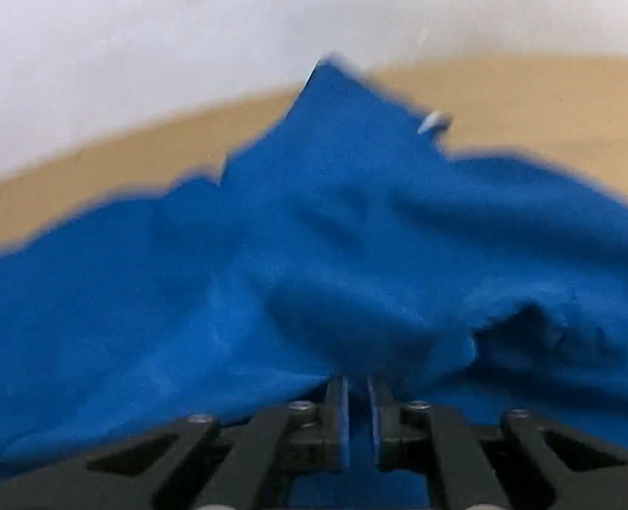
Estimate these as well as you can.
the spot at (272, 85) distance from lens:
54.6 cm
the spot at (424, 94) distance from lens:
49.9 cm
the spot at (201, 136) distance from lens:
53.7 cm
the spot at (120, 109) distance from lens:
57.0 cm
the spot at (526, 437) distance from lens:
7.5 cm
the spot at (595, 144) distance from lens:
34.3 cm
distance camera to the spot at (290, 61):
52.7 cm
